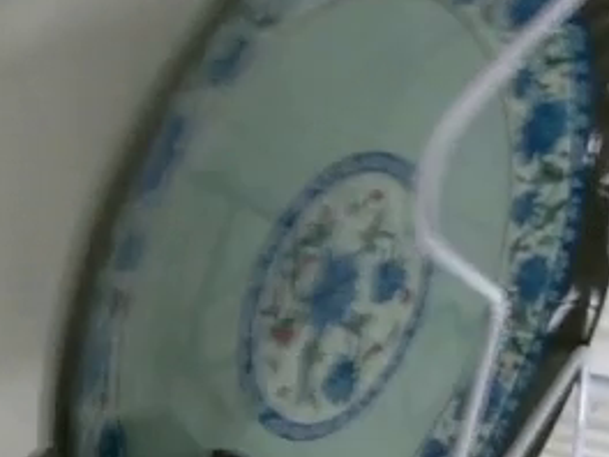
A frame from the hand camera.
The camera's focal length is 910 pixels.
1. Find the distance between pixel (596, 451) and the camera. (Unit: meters)
0.259 meters
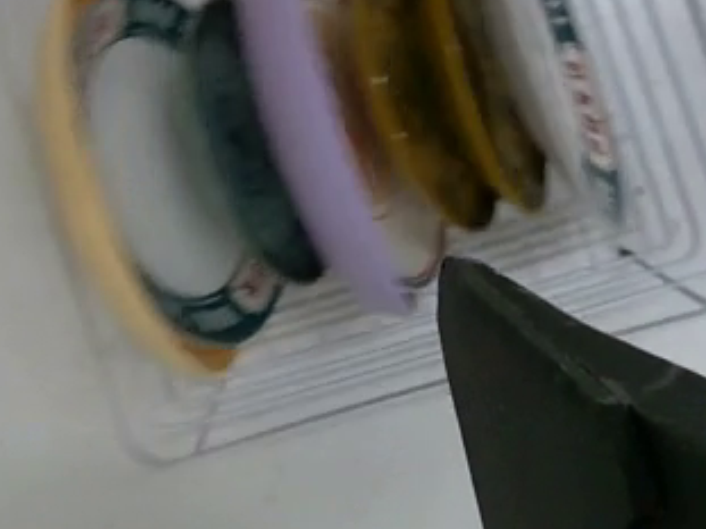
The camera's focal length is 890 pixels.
2. Find the distance between pixel (368, 362) and the camera. (Unit: meters)
0.522 meters
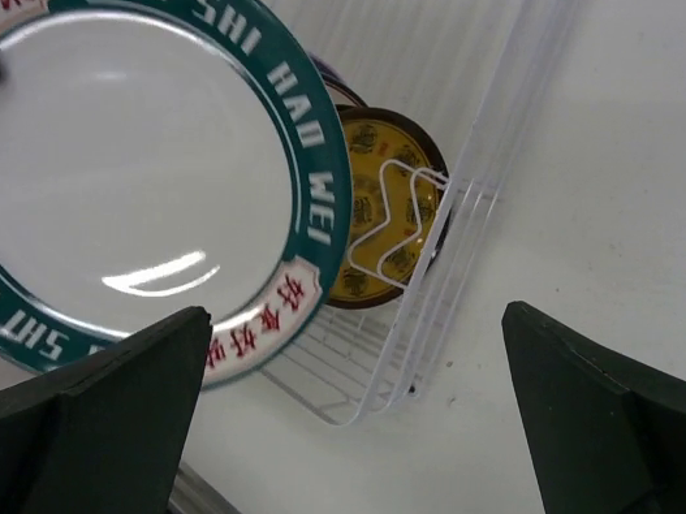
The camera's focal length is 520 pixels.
3. Find the distance between pixel (54, 378) and the camera. (Unit: meters)
0.097 meters
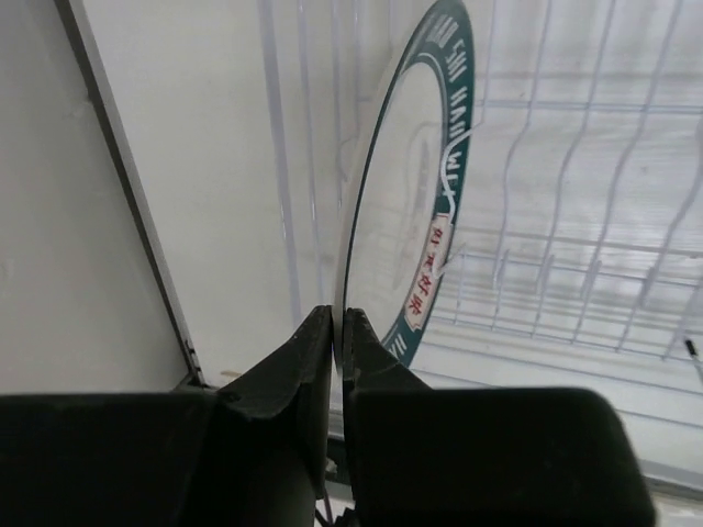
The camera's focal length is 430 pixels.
4. Find the distance between pixel (47, 78) and the camera. (Unit: meters)
0.404 meters
